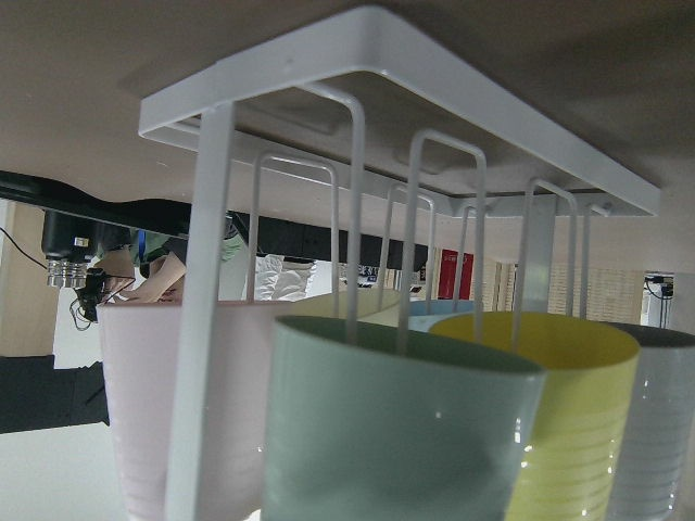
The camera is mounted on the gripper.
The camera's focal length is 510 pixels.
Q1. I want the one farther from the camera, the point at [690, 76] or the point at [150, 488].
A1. The point at [150, 488].

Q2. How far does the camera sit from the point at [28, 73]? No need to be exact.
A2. 19 cm.

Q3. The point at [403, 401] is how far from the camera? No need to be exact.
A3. 11 cm.

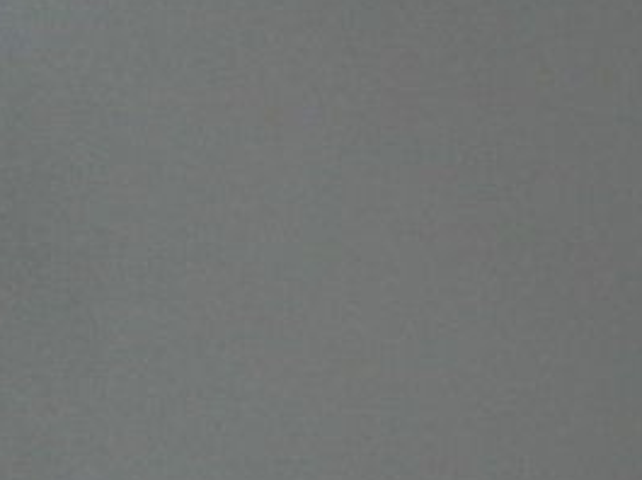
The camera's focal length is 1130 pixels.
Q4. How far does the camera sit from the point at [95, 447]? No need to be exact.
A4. 32 cm.

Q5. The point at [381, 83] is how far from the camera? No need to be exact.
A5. 32 cm.

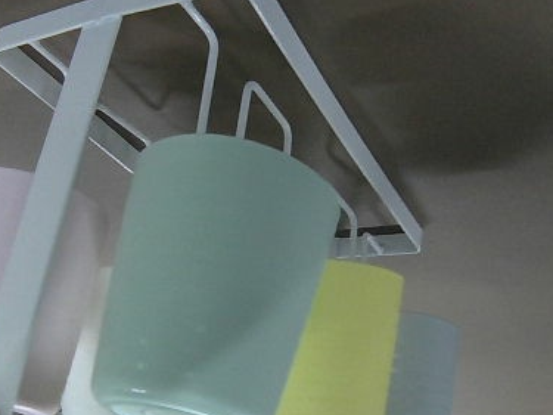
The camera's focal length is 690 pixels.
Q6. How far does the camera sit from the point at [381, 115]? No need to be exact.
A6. 32 cm.

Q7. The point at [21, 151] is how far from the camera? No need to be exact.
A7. 41 cm.

